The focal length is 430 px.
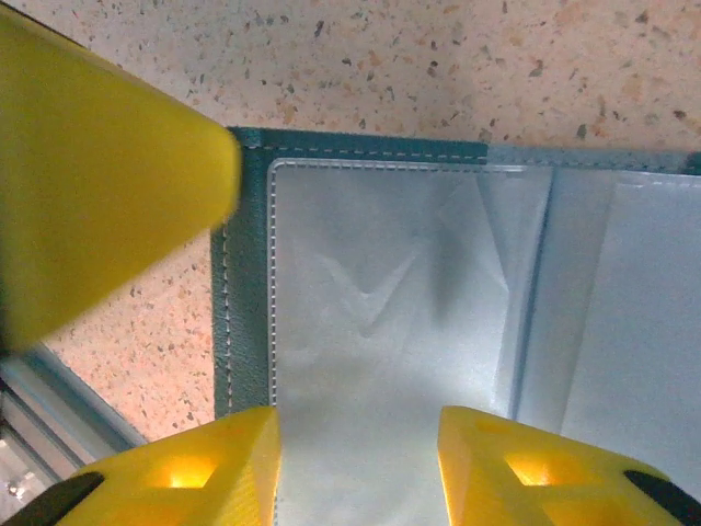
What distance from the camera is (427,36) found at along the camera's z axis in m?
0.105

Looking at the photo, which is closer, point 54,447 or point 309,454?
point 309,454

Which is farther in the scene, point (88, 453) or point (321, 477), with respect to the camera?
point (88, 453)

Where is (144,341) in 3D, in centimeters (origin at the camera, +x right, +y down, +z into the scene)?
(-9.0, 3.2, 18.4)

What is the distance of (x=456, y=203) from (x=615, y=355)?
0.051 meters

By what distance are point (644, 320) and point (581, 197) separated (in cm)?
3.1

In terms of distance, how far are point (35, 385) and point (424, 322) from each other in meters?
0.244

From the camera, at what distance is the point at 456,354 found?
11.3 cm

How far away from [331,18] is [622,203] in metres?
0.087

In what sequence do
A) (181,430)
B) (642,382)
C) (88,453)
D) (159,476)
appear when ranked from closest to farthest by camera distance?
(159,476), (642,382), (181,430), (88,453)

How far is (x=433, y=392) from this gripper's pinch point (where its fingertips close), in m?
0.032

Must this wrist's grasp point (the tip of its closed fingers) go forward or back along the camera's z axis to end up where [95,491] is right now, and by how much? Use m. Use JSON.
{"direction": "back", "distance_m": 0.034}

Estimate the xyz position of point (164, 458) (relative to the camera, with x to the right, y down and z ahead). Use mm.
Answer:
(-31, 31, 70)

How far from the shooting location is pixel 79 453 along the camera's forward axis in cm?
23.4

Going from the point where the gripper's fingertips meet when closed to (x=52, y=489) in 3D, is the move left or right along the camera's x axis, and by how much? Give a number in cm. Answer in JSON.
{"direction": "left", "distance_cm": 4.4}

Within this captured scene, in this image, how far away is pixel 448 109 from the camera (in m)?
0.106

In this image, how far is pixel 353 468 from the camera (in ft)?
0.415

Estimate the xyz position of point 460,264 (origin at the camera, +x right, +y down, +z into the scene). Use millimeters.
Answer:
(27, -1, 108)

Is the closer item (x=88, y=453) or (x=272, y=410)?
(x=272, y=410)

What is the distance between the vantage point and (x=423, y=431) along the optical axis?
0.397ft

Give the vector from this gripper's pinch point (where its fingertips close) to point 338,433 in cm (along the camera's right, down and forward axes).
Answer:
(-0.5, 1.3, 3.0)

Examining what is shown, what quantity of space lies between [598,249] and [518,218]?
1.9cm

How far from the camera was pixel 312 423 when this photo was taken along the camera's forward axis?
0.121 metres

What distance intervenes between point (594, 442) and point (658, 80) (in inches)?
3.29

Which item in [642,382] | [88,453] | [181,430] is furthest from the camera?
[88,453]

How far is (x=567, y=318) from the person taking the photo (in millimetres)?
102

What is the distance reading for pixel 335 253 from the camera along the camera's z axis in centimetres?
10.6
